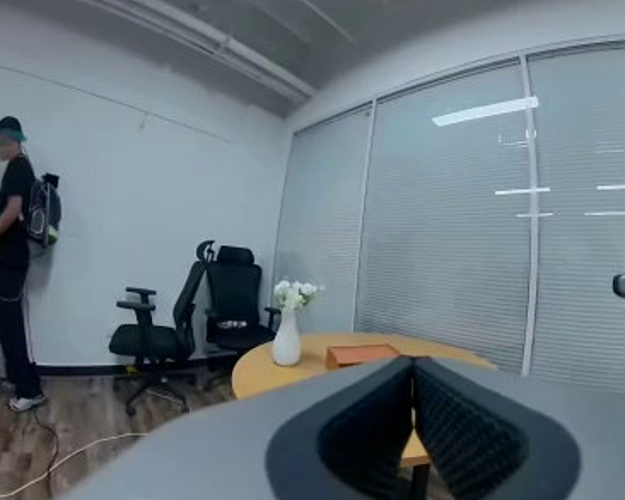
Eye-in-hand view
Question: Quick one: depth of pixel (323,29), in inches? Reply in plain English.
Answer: In this image, the depth of pixel (323,29) is roughly 88.6 inches.

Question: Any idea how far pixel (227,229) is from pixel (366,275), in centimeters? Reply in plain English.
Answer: The segment joining pixel (227,229) and pixel (366,275) has a length of 150.2 centimeters.

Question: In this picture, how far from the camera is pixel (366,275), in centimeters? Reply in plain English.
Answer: Pixel (366,275) lies at roughly 168.7 centimeters from the camera.

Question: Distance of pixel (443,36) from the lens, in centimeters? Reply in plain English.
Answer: From the lens, pixel (443,36) is about 133.0 centimeters away.

